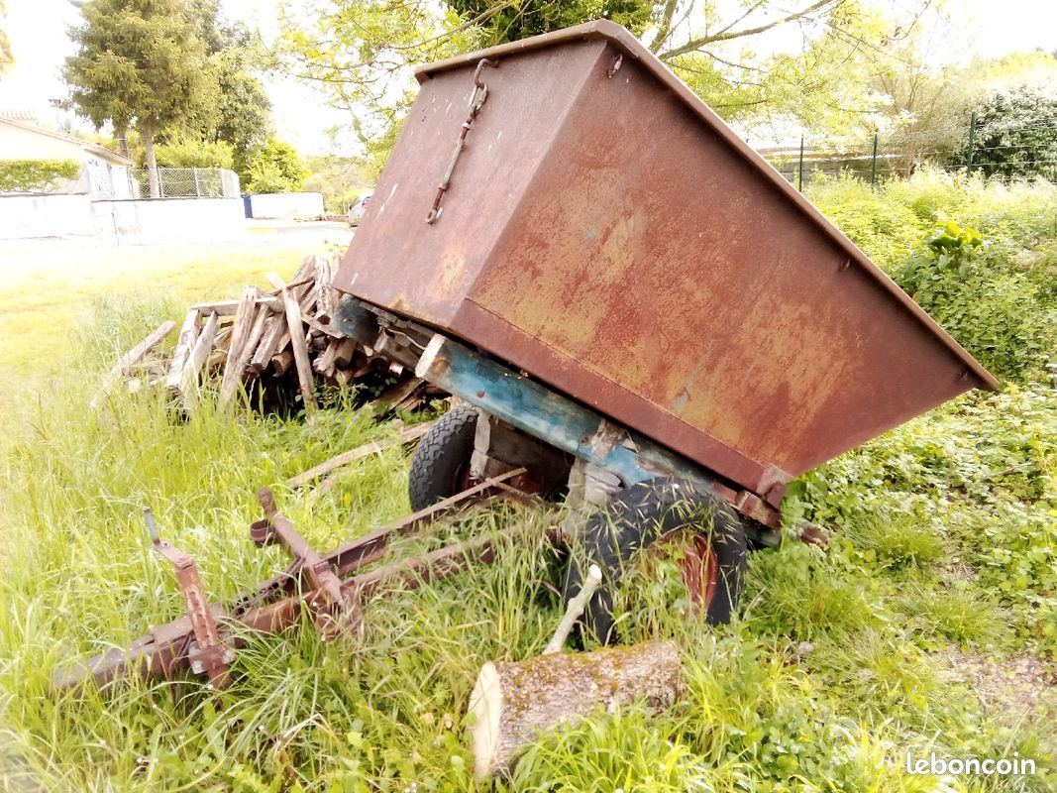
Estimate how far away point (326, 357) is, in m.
5.508
